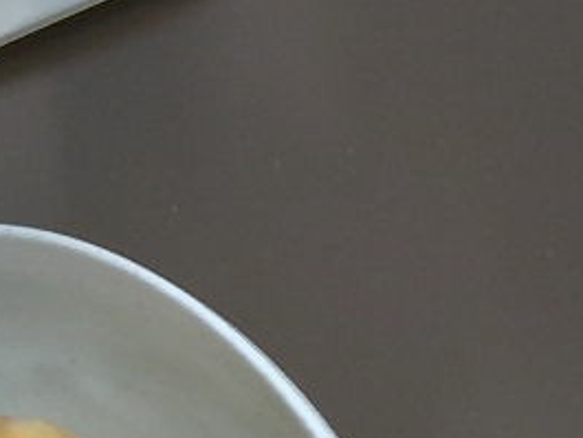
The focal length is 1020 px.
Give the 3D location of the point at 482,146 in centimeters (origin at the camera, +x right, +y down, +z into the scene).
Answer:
(5.8, -2.2, 30.4)

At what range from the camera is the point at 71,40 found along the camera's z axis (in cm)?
38.8

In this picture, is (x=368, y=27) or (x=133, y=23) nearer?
(x=368, y=27)

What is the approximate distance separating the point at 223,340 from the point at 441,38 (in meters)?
0.17

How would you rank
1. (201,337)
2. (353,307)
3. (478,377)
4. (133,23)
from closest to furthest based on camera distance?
(201,337)
(478,377)
(353,307)
(133,23)

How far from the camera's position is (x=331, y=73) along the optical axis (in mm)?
333

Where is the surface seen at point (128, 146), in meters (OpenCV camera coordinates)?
(-0.057, -0.026, 0.370)

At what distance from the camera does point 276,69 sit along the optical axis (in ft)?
1.12

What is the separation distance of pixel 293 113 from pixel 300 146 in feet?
0.04

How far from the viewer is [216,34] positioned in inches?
14.02

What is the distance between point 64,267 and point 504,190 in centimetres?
15.3

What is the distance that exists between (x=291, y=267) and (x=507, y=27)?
102 mm

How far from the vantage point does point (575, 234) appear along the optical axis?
11.31 inches

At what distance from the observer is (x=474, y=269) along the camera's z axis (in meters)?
0.30

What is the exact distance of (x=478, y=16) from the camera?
30.9 cm

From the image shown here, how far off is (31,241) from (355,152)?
6.11 inches

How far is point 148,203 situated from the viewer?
363mm

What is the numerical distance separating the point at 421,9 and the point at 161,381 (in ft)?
0.57

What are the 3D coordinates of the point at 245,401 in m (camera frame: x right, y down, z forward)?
(-0.008, 0.032, 0.181)

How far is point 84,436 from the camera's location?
0.655 feet

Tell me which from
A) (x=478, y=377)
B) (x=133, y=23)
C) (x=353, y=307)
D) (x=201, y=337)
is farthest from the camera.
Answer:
(x=133, y=23)

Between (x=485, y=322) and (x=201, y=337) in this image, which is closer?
(x=201, y=337)
